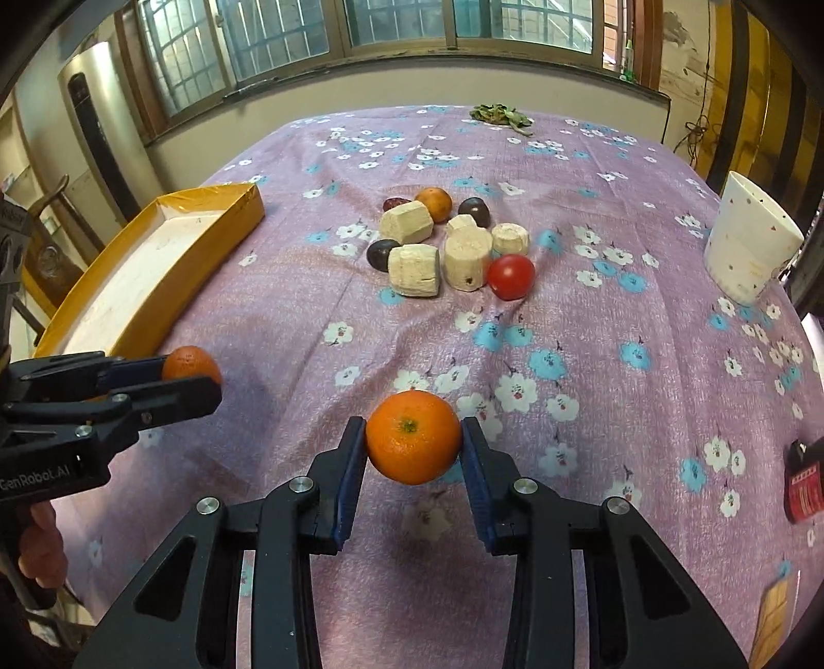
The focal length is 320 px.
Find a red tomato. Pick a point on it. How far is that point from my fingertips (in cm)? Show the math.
Where the fingertips would meet: pixel (412, 430), depth ≈ 12.9 cm
Red tomato: pixel (510, 276), depth ≈ 18.3 cm
Ahead = object depth - fingertip depth = 18.3 - 12.9 = 5.4 cm
Right of the fingertips ≈ 6.0 cm
Down from the fingertips ≈ -7.7 cm
Total distance = sqrt(ahead^2 + right^2 + down^2) = sqrt(5.4^2 + 6.0^2 + (-7.7)^2) = 11.2 cm
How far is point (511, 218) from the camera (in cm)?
24.6
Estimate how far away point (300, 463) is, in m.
0.147
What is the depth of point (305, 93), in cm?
100.1
